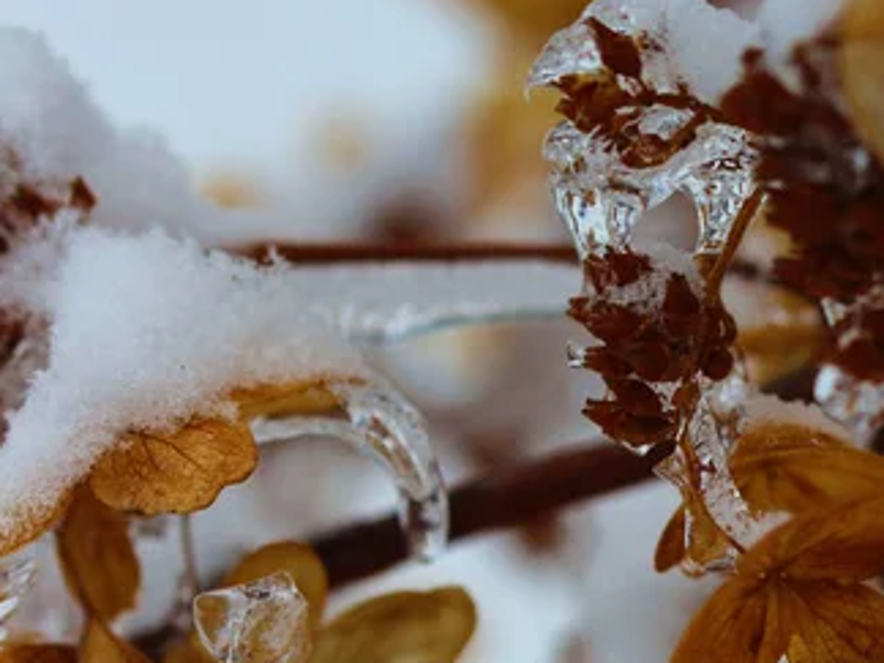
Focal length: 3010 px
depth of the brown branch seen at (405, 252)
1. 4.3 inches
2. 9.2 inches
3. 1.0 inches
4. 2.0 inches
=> 2.
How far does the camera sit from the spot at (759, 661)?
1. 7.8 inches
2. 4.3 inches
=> 1.
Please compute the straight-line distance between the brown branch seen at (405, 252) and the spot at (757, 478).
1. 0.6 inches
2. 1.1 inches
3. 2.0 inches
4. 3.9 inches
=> 3.
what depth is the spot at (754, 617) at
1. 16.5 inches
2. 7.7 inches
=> 2.
